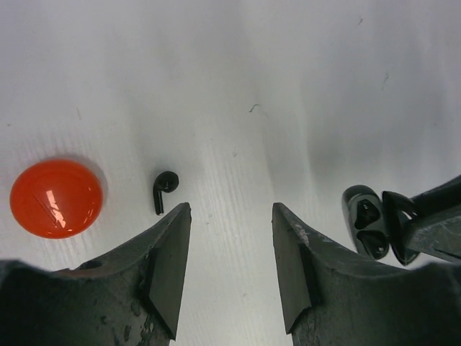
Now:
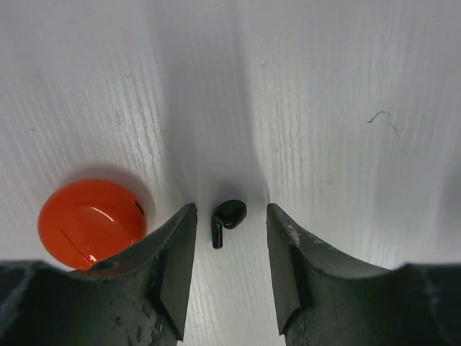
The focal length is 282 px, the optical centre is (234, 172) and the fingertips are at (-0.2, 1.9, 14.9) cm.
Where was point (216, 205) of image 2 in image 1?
[156, 176]
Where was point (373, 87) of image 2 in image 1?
[247, 89]
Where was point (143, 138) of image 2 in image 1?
[97, 128]
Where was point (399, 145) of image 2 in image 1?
[272, 126]
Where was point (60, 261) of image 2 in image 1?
[29, 227]
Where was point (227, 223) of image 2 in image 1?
[165, 187]
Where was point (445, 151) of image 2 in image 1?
[301, 129]
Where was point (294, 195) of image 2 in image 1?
[211, 166]
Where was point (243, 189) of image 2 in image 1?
[174, 162]
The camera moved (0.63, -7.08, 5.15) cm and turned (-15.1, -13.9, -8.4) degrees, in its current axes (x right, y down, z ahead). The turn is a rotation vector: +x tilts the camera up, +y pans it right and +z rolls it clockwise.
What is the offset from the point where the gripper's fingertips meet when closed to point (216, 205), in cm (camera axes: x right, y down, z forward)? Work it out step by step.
In image 1: (156, 176)
Lens distortion: small
Corrected for the turn = (156, 176) rotated by (15.1, 13.9, 8.4) degrees = (231, 95)
Shift in y = 95 - 205 = -110 px
Pixels from centre = 95 - 172 = -77 px
Depth = (focal length * move down - pixels from centre * move ahead) / shift = (282 * (-7.08) - (-77) * 5.15) / (-110) = (-1996.56 - (-396.55)) / (-110) = -1600.01 / (-110) = 14.5 cm
Right of the camera = (x - centre x) * depth / focal length = (216 - 234) * 14.5 / 282 = -0.9 cm
Down from the camera = (y - centre y) * depth / focal length = (205 - 172) * 14.5 / 282 = 1.7 cm
Offset = (right, down, depth) - fingertips = (-0.9, 1.7, 14.5) - (-0.2, 1.9, 14.9) = (-0.7, -0.2, -0.4) cm
Would the fingertips close on that exact spot? yes
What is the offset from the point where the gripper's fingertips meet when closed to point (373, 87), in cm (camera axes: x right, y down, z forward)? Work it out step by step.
In image 1: (247, 89)
Lens distortion: small
Corrected for the turn = (247, 89) rotated by (15.1, 13.9, 8.4) degrees = (345, 1)
Shift in y = 1 - 87 = -86 px
Pixels from centre = 1 - 172 = -171 px
Depth = (focal length * move down - pixels from centre * move ahead) / shift = (282 * (-7.08) - (-171) * 5.15) / (-86) = (-1996.56 - (-880.65)) / (-86) = -1115.91 / (-86) = 13.0 cm
Right of the camera = (x - centre x) * depth / focal length = (373 - 234) * 13.0 / 282 = 6.4 cm
Down from the camera = (y - centre y) * depth / focal length = (87 - 172) * 13.0 / 282 = -3.9 cm
Offset = (right, down, depth) - fingertips = (6.4, -3.9, 13.0) - (-0.2, 1.9, 14.9) = (6.6, -5.8, -1.9) cm
Would the fingertips close on that exact spot? no
